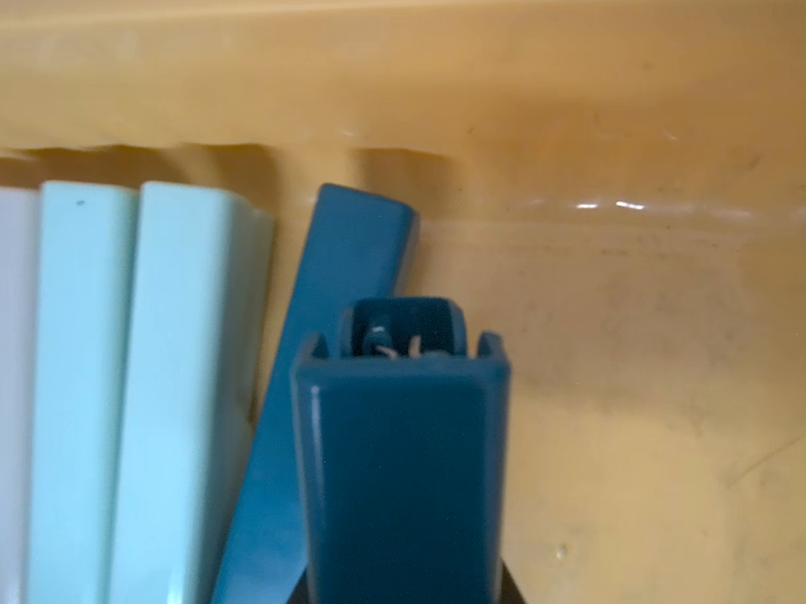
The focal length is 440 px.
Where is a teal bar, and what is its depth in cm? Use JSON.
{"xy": [88, 213], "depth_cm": 12.3}
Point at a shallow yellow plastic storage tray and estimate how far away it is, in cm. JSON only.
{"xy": [723, 160], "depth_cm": 11.4}
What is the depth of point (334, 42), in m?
0.089
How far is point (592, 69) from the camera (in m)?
0.090
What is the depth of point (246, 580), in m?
0.119
